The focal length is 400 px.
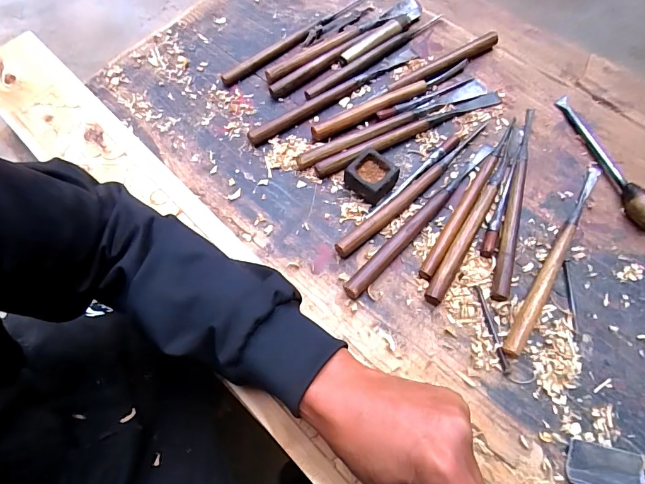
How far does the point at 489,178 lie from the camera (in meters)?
0.45

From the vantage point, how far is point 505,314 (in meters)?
0.40

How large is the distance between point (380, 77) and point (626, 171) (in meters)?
0.32

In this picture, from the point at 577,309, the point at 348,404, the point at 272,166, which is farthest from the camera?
the point at 272,166

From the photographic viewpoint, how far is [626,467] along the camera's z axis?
341mm

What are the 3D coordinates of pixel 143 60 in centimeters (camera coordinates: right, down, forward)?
(-25.8, -26.2, 57.6)

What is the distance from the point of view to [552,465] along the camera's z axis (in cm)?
34.6

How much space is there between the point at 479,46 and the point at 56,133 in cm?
54.7

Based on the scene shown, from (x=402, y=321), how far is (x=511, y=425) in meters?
0.13

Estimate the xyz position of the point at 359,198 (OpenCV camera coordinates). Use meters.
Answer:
(0.043, -0.050, 0.459)

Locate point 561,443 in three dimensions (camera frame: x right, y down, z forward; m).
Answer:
(0.210, 0.177, 0.351)

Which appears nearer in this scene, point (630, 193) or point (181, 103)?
point (630, 193)

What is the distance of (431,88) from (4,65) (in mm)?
566

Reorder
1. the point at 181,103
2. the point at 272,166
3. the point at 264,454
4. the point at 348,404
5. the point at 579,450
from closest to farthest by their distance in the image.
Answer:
the point at 348,404
the point at 579,450
the point at 272,166
the point at 181,103
the point at 264,454

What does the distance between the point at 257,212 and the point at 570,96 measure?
0.42m

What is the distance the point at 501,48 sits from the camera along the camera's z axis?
544 mm

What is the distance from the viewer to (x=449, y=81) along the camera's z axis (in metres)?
0.52

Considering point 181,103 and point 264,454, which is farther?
point 264,454

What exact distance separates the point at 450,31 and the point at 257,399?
0.54m

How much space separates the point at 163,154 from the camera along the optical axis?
1.648 ft

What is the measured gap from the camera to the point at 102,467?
0.38 m

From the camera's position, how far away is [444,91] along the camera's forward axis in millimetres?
516

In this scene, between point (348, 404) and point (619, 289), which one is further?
point (619, 289)
